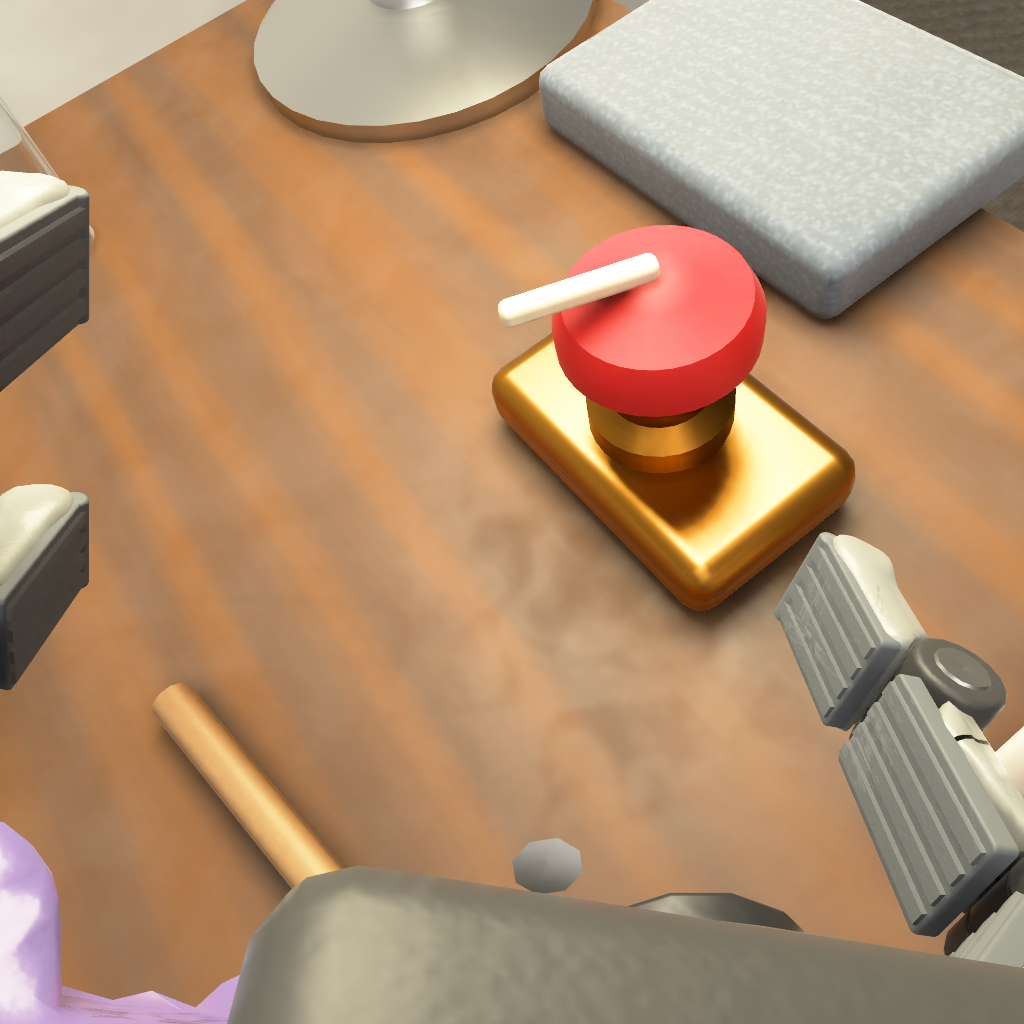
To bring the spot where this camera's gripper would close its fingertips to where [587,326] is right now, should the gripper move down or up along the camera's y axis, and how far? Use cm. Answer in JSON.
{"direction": "up", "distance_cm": 5.4}

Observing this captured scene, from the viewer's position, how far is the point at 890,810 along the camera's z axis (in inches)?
4.84

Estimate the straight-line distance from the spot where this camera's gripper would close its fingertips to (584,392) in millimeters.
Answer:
130

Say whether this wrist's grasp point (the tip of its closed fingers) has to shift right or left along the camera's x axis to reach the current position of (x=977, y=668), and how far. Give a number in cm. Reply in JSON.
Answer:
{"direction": "right", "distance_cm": 8.0}

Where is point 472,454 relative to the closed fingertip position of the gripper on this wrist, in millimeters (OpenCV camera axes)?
(-9, -21, 211)

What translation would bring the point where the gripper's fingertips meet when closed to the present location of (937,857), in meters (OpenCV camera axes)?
(0.064, 0.048, -0.042)

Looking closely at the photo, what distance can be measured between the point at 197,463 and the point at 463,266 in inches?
6.17

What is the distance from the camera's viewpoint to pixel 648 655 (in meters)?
0.309

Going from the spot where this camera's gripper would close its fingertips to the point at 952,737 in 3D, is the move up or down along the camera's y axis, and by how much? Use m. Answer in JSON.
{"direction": "down", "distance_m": 0.034}

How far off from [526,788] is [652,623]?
74 millimetres

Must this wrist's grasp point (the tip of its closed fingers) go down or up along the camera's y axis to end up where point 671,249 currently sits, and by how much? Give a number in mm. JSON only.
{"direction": "up", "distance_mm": 79}

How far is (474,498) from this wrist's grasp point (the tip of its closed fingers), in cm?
20.1

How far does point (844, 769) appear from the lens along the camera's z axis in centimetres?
13.7

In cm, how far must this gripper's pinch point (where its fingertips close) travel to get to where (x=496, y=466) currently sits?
20.7

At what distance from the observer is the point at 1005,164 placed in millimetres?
361

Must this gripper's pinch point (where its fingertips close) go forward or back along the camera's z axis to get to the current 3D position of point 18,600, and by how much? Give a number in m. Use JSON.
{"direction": "back", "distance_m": 0.022}

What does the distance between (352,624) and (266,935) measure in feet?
1.045

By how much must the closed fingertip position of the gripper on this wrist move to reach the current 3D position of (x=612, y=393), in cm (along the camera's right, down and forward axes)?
(3.9, -3.3, 11.1)

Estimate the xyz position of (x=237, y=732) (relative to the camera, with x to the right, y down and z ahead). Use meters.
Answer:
(-0.102, 0.082, 0.322)

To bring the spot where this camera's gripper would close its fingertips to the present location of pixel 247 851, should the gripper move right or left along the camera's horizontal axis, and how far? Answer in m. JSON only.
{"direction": "left", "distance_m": 0.084}
